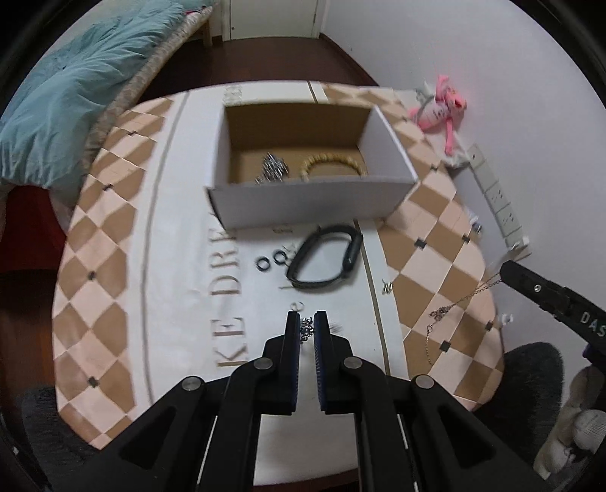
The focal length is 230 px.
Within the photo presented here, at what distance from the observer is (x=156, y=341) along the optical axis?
17.4 centimetres

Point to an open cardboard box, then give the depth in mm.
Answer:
(311,203), 200 mm

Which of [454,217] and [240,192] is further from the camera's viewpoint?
[454,217]

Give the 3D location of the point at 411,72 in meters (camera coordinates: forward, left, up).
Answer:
(0.766, -0.519, 0.895)

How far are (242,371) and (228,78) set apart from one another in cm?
157.4

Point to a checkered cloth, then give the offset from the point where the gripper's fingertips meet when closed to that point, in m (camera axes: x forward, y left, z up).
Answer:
[428,257], offset (0.112, -0.144, 0.034)

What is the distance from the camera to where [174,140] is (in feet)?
0.86

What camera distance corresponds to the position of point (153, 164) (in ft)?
0.80

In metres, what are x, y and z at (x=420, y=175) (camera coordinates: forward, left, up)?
(0.290, -0.168, 0.119)

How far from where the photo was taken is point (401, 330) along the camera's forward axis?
209mm

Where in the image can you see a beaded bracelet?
(333,164)

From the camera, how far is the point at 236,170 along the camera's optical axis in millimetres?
249

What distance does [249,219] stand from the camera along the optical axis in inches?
8.30

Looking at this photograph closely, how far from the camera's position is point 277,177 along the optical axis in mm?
249

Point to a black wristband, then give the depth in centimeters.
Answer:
[328,257], 22.7 centimeters

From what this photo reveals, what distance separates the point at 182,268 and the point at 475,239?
36.8cm

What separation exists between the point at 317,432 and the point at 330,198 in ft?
0.70

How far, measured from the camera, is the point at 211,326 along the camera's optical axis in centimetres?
18.9

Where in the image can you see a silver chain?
(305, 331)

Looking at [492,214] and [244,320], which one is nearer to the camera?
[244,320]

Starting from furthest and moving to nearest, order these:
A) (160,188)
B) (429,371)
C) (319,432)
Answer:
(160,188) → (429,371) → (319,432)

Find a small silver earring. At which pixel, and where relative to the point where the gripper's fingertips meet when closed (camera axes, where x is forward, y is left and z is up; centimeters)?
(386, 287), offset (9.3, -8.4, 0.5)

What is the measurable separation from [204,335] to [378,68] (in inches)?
61.33
